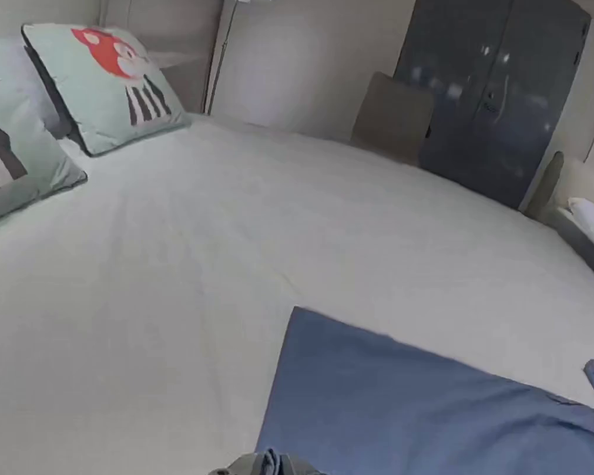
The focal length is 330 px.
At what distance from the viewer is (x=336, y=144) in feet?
3.77

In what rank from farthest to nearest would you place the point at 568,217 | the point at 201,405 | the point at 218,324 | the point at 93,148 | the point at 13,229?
the point at 568,217, the point at 93,148, the point at 13,229, the point at 218,324, the point at 201,405

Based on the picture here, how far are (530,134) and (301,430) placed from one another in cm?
311.9

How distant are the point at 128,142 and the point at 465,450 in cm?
83.3

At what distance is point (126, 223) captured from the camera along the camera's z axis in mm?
404

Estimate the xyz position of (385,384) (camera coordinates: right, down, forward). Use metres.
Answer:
(0.078, 0.123, 0.261)

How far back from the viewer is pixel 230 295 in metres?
0.32

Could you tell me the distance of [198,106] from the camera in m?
2.32

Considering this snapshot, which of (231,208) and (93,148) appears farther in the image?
(93,148)

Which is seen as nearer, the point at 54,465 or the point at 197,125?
the point at 54,465

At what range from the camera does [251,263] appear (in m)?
0.38

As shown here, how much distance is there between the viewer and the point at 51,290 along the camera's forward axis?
26.9cm

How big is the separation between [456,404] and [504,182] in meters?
2.95

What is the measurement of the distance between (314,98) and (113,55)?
199.5cm

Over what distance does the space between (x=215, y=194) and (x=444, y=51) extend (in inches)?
100.01

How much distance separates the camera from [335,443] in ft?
0.66

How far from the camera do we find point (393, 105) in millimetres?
1709

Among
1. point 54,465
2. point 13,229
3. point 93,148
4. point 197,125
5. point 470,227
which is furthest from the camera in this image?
point 197,125

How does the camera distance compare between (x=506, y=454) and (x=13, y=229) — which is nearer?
(x=506, y=454)

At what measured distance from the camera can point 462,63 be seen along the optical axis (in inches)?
88.31

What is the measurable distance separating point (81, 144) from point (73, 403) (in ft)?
2.07

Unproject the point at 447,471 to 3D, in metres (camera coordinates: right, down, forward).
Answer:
(0.120, 0.169, 0.192)

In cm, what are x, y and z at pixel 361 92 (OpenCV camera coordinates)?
(48.8, -113.6, 244.8)
